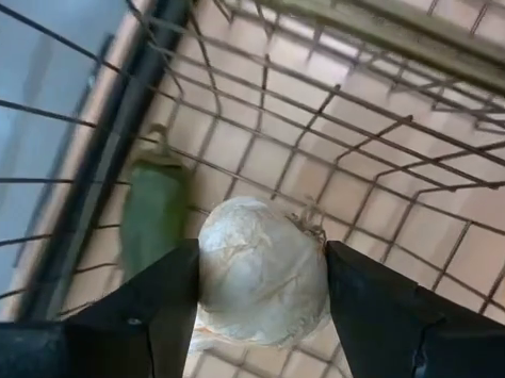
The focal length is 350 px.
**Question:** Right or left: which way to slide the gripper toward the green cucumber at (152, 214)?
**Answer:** left

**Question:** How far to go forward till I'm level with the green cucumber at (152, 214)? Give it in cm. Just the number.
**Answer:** 7.6

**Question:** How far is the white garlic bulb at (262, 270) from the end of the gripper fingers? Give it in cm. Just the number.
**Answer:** 1.7

